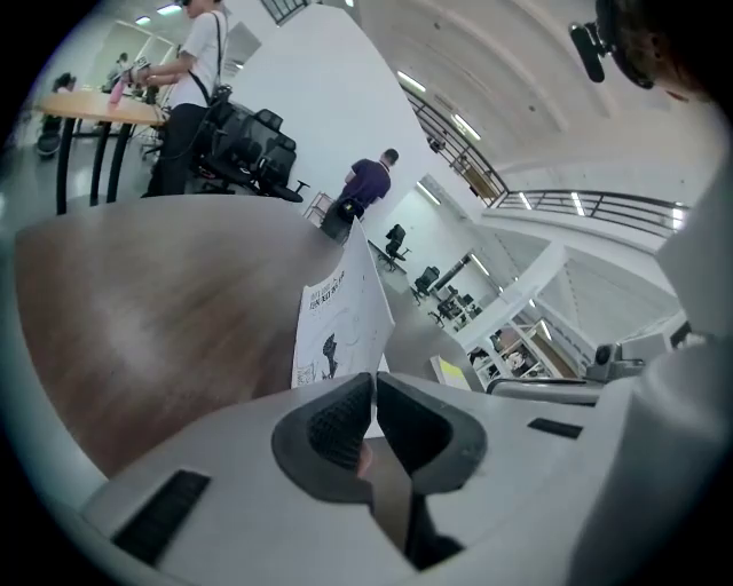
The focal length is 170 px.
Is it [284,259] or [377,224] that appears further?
[377,224]

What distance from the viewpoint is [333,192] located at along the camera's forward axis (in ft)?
7.58

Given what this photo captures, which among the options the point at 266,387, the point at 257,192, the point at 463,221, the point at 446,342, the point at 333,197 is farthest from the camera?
the point at 463,221

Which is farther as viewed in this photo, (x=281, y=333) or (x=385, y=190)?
(x=385, y=190)

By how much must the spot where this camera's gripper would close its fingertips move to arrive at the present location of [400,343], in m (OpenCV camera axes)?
(0.078, 0.088, 0.341)

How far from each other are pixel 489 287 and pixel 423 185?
162.09 inches

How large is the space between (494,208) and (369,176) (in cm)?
342.1

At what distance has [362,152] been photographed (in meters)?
2.07

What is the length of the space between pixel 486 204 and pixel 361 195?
150.83 inches

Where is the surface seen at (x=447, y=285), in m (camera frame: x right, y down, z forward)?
(2.636, -0.204, 5.499)

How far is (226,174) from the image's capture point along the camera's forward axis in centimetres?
125.3

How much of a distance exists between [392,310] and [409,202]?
193.53 inches

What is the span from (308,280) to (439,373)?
436 mm

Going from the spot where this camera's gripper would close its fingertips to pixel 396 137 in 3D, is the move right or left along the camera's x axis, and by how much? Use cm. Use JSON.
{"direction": "right", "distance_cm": 40.0}

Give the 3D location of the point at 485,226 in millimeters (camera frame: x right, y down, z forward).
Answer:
(2733, -1544, 3476)

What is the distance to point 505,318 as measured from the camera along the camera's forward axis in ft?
6.37

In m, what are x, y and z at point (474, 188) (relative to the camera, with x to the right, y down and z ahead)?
(2.622, -2.559, 3.510)

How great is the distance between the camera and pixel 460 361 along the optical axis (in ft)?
2.30

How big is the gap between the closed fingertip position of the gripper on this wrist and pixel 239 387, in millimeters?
153

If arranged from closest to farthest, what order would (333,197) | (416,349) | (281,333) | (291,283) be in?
(281,333), (291,283), (416,349), (333,197)

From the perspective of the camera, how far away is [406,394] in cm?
7.9

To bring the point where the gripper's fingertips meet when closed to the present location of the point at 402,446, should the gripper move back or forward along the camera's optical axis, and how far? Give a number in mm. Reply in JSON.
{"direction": "back", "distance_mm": 31}

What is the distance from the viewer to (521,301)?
5.990ft

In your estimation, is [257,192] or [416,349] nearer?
[416,349]

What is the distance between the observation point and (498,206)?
3499 mm

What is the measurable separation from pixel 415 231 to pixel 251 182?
14.220 ft

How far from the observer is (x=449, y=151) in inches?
126.92
